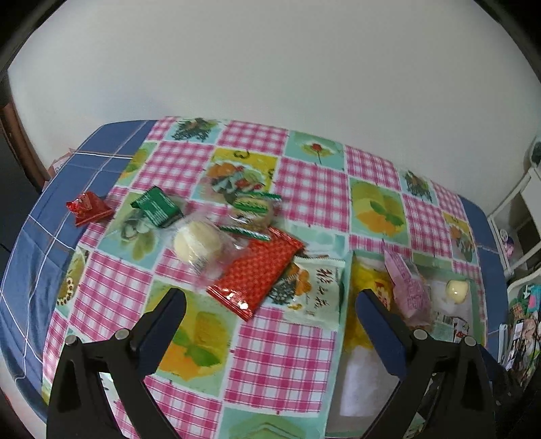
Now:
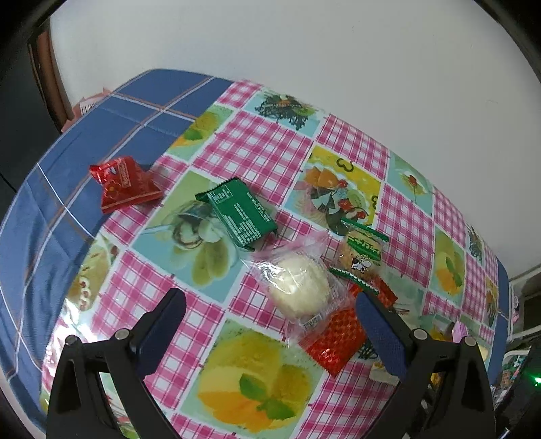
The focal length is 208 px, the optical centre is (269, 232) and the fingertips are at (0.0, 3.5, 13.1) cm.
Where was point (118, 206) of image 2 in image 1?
[85, 223]
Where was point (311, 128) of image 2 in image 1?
[213, 137]
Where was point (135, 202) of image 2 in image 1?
[96, 219]
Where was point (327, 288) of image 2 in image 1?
[216, 241]
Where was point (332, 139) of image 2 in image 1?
[230, 139]
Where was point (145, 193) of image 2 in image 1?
[102, 212]
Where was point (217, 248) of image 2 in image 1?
[148, 235]
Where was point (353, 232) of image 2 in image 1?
[241, 198]
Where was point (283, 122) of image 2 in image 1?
[192, 139]
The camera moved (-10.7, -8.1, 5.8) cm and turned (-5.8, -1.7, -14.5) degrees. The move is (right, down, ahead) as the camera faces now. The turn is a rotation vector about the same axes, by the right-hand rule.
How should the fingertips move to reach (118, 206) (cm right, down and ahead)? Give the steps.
Same point in image 1: (85, 223)
Lens distortion: too large to triangulate
Estimated depth ≈ 17.4 cm
Right of the camera ≈ -15.7 cm
Down from the camera ≈ -2.6 cm
From the fingertips = (right, down, depth) − fingertips = (-15.7, -2.6, 17.4) − (0.0, 3.5, 13.1) = (-15.7, -6.1, 4.3) cm
Would closing now pinch that exact spot? no
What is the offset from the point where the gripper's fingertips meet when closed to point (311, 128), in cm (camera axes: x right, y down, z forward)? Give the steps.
Same point in image 1: (213, 137)
Lens distortion: too large to triangulate
Estimated depth ≈ 28.5 cm
Right of the camera ≈ 6.4 cm
Down from the camera ≈ -15.8 cm
From the fingertips = (right, down, depth) − fingertips = (6.4, -15.8, 28.5) − (0.0, 3.5, 13.1) = (6.4, -19.3, 15.4) cm
Would closing now pinch that exact spot? no
